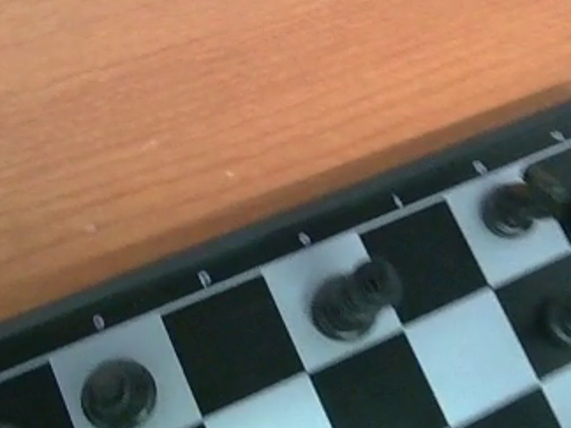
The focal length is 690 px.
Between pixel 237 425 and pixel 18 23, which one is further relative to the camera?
pixel 18 23

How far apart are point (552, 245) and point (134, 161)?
0.446 feet

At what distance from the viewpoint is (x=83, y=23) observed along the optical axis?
23.5 cm

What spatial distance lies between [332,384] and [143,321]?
5.6cm

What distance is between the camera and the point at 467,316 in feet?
0.675

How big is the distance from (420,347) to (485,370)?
21 millimetres

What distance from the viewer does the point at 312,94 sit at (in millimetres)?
240

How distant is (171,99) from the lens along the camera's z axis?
23.1cm

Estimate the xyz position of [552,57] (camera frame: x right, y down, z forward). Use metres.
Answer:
(0.101, -0.059, 0.260)

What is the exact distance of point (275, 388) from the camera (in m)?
0.191

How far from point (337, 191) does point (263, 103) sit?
0.045m

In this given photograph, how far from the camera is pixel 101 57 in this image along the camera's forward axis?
232 millimetres

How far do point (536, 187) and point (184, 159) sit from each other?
10.9 centimetres

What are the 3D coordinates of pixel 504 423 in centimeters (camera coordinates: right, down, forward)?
(6.4, 6.1, 19.7)

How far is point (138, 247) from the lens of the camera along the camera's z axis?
21.4cm

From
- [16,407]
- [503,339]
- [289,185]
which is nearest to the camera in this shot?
[16,407]

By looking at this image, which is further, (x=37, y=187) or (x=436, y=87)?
(x=436, y=87)

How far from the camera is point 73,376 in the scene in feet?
0.606

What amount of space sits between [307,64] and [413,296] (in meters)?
0.091

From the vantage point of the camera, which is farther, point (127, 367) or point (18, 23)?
point (18, 23)

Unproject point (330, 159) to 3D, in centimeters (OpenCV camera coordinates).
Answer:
(1.5, -1.8, 23.3)

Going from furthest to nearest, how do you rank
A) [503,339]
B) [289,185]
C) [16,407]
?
[289,185] → [503,339] → [16,407]

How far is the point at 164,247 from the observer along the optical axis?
216 millimetres
